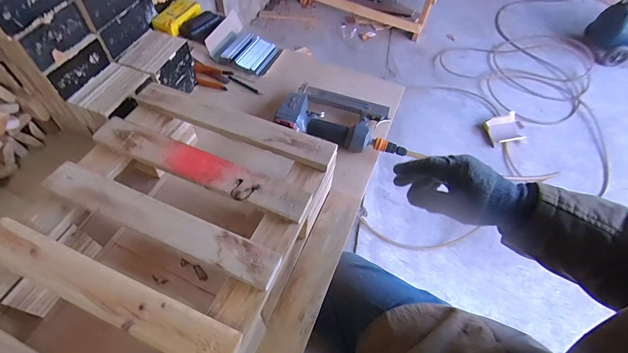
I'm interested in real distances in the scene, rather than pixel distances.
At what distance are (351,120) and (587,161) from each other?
4.898 ft

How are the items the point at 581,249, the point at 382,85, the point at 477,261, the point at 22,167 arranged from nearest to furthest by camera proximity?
1. the point at 581,249
2. the point at 22,167
3. the point at 382,85
4. the point at 477,261

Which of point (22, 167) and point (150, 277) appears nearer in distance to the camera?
point (150, 277)

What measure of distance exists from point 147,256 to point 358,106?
0.517m

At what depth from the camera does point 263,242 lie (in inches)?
16.90

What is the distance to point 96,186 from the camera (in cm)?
43.7

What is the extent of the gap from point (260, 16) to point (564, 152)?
170.0cm

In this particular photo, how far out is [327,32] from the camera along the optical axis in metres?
1.761

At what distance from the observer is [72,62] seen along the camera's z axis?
1.743 feet

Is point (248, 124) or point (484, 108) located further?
point (484, 108)

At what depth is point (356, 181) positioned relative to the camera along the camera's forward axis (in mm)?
635

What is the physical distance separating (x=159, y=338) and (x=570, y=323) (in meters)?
1.327

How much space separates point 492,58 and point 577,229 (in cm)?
184.0

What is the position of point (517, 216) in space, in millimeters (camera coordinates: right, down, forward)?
(237, 47, 388)

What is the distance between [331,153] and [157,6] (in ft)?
2.016

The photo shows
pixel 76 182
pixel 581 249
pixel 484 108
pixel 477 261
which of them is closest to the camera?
pixel 581 249

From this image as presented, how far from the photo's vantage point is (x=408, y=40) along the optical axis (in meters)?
1.744

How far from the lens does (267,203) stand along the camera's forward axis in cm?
44.4

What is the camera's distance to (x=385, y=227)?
1279mm

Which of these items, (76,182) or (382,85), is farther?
(382,85)

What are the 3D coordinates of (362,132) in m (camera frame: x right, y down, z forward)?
(0.097, -0.090, 0.663)

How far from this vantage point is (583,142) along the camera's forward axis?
1670mm

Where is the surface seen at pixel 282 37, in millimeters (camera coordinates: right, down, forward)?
(-180, -768, 1810)
